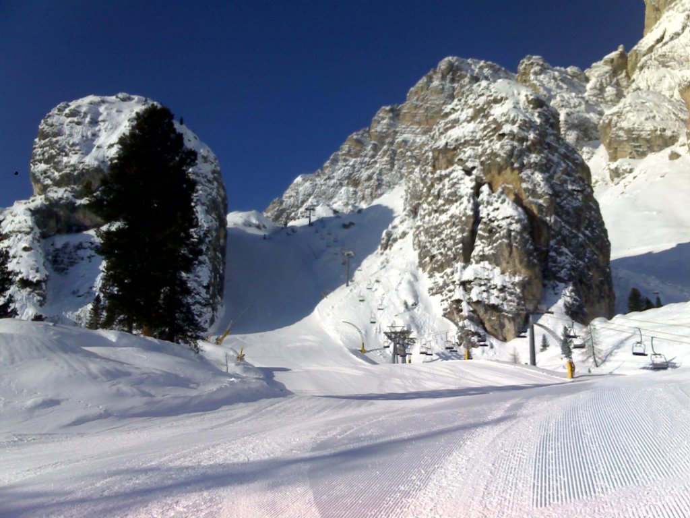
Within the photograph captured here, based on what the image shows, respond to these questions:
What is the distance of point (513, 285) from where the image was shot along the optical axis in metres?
44.5

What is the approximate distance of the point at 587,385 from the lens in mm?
8586

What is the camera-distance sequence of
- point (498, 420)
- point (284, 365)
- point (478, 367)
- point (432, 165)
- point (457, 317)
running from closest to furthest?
point (498, 420)
point (478, 367)
point (284, 365)
point (457, 317)
point (432, 165)

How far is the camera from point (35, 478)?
11.2 feet

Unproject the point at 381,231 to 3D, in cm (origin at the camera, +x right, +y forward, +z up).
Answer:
(568, 7550, 432)

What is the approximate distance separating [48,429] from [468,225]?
46.4m

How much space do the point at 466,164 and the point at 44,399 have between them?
168 feet

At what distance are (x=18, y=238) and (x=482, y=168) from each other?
172 ft

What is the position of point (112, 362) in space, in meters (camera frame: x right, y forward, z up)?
(-3.54, 7.43, -1.57)

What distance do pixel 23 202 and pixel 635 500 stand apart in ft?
242

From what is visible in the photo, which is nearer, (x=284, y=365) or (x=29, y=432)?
(x=29, y=432)

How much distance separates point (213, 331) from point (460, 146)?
110 feet

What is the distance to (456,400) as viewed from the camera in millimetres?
7363

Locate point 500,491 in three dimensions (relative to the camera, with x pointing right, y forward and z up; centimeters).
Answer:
(82, 257, -122)

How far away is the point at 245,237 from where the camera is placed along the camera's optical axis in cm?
7706

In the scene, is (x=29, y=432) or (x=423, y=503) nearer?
(x=423, y=503)

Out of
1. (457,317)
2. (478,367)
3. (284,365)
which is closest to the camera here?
(478,367)

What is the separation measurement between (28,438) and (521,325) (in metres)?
43.0

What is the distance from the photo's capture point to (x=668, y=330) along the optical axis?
25.9 meters

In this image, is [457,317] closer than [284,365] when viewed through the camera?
No

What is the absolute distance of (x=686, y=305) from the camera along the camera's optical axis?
29.6m

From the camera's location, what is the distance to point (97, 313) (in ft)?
115

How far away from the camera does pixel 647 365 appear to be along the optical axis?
75.8 ft
